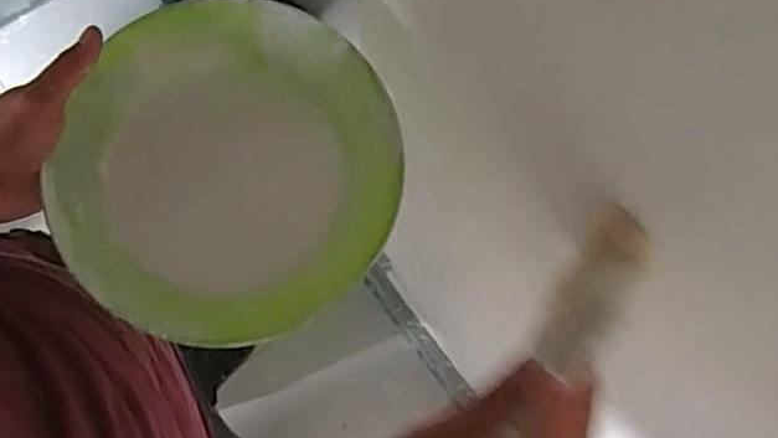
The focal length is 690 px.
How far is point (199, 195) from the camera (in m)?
0.42
